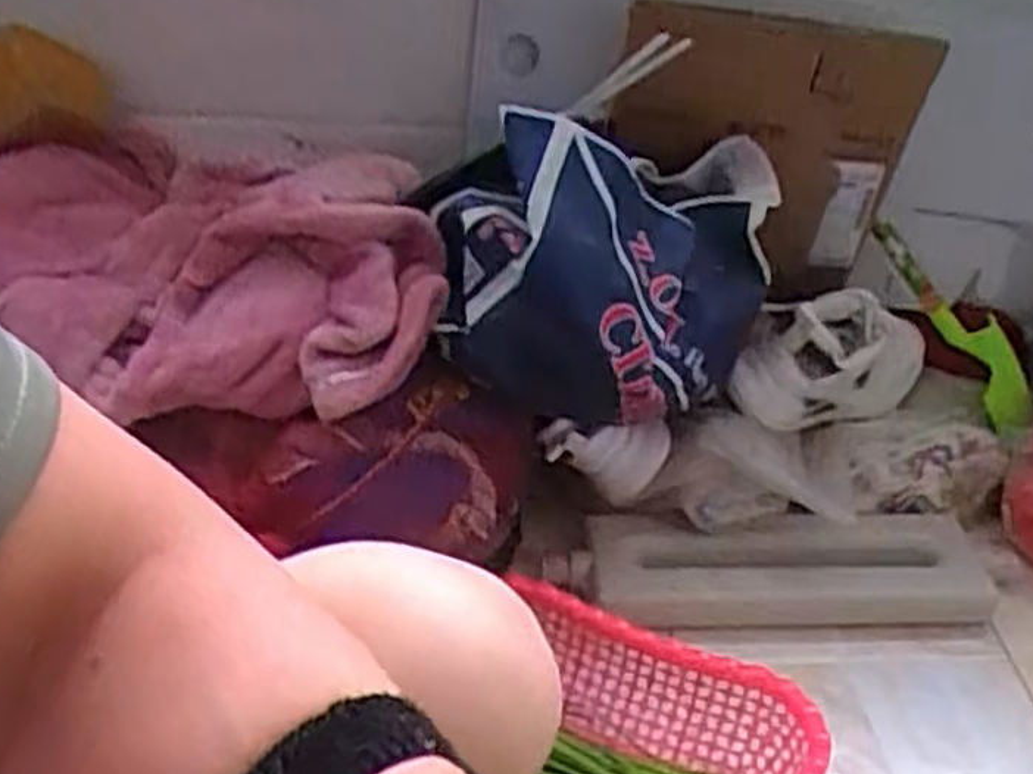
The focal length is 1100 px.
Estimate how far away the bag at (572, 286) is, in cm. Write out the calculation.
Edge pixels: (408, 197), (781, 197)
Real size ~ 28.2 cm
Apparent size = 781 - 408 = 373 px
Depth = focal length * real size / apparent size = 1100 * 28.2 / 373 = 83.2 cm
